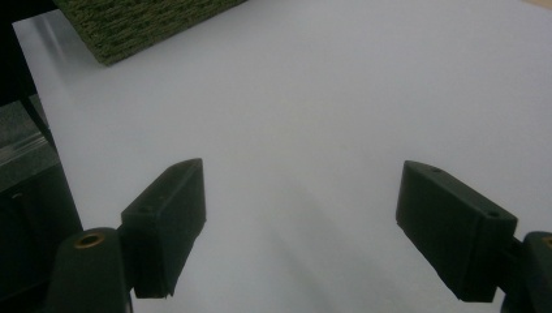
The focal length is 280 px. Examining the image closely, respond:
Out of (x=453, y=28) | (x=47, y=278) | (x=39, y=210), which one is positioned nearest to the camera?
(x=47, y=278)

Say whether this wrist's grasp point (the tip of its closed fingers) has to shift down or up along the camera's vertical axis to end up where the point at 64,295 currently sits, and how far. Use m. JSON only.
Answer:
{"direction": "down", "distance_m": 0.018}

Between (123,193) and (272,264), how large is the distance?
0.433 feet

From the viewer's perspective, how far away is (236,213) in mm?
205

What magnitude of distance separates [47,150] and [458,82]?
1515 mm

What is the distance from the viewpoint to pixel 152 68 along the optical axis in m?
0.316

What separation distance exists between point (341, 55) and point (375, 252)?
0.679ft

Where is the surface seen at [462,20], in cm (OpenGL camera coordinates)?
(21.2, 15.4, -31.8)

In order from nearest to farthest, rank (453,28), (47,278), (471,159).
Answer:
1. (471,159)
2. (47,278)
3. (453,28)

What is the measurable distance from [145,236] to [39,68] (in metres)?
0.389

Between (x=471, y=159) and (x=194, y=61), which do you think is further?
(x=194, y=61)

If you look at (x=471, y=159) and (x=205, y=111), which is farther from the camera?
(x=205, y=111)

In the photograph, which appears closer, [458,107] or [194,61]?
[458,107]

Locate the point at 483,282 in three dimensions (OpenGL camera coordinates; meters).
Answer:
(0.052, -0.031, -0.070)

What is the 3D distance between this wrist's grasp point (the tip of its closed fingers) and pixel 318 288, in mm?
96

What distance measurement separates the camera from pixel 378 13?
13.45 inches

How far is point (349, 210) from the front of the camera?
199mm

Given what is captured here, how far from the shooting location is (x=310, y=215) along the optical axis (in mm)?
200

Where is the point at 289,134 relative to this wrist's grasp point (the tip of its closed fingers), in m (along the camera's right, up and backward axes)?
(0.003, 0.025, -0.131)

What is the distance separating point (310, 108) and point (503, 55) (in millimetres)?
202

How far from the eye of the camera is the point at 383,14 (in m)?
0.339

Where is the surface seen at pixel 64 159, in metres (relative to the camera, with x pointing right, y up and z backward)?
(-0.187, -0.003, -0.248)

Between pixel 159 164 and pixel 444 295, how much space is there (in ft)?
0.727

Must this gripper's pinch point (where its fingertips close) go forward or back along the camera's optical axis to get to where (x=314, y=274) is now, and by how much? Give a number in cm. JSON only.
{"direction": "forward", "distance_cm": 6.4}

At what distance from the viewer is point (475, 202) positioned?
0.070m

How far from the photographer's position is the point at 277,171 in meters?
0.223

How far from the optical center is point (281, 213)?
203 millimetres
